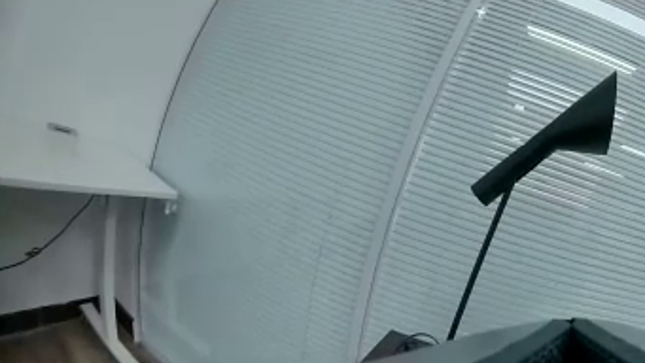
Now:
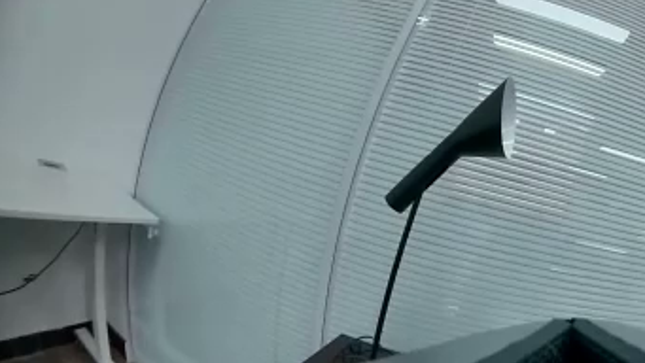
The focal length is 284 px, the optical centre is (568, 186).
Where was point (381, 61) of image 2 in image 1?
[436, 41]
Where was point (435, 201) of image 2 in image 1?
hidden
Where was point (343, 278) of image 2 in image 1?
[382, 270]
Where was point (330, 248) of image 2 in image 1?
[369, 237]
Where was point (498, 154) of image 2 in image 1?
[591, 154]
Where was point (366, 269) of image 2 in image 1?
[408, 261]
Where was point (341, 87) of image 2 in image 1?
[390, 66]
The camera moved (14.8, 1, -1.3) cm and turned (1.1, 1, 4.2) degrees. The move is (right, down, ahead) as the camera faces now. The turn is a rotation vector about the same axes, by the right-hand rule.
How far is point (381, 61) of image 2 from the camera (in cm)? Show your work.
In image 1: (436, 41)
Lens distortion: too large to triangulate
Depth: about 72.6 cm
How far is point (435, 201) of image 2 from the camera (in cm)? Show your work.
In image 1: hidden, so can't triangulate
Depth: about 74.3 cm
